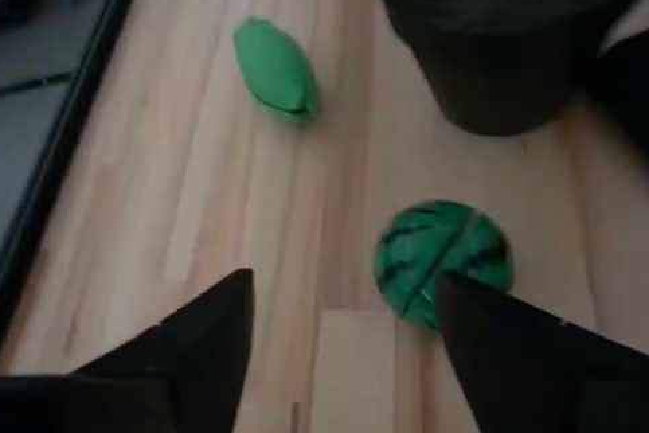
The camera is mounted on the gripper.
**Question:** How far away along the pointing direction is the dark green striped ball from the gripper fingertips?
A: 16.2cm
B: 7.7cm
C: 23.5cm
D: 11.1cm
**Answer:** B: 7.7cm

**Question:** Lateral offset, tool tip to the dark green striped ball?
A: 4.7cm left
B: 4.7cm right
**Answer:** B: 4.7cm right

